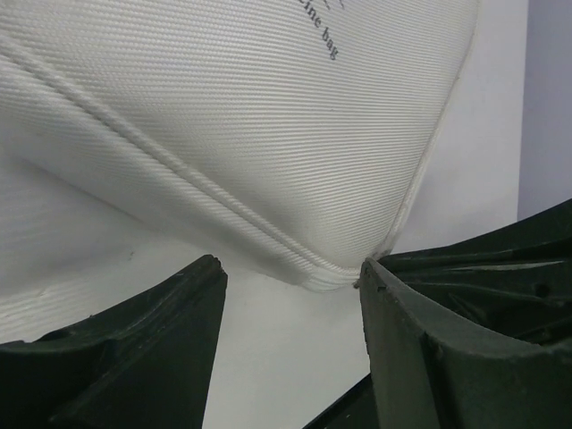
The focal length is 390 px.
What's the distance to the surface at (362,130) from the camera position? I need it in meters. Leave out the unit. 0.198
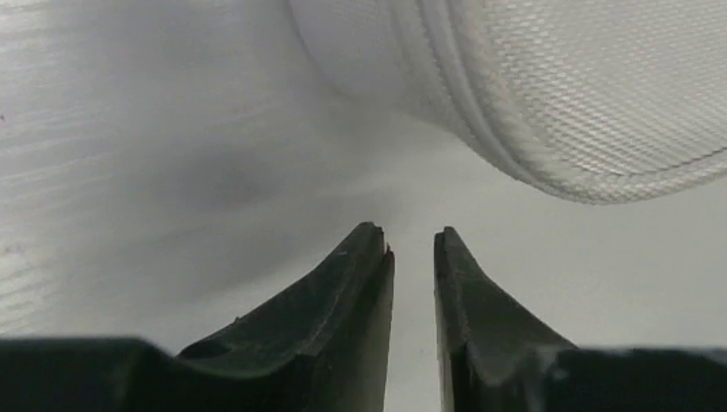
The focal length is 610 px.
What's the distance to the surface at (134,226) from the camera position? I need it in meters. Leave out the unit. 0.170
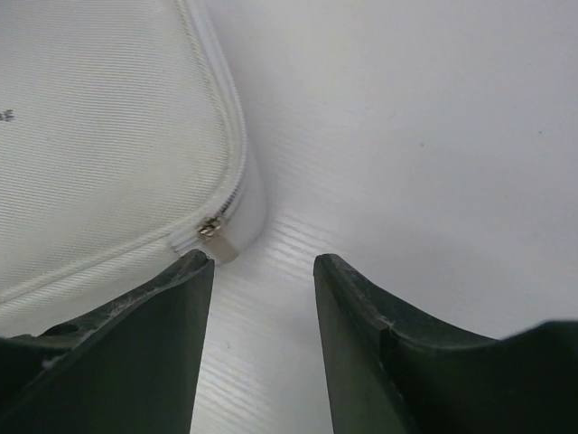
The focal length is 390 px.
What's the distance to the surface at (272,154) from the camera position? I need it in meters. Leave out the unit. 0.270
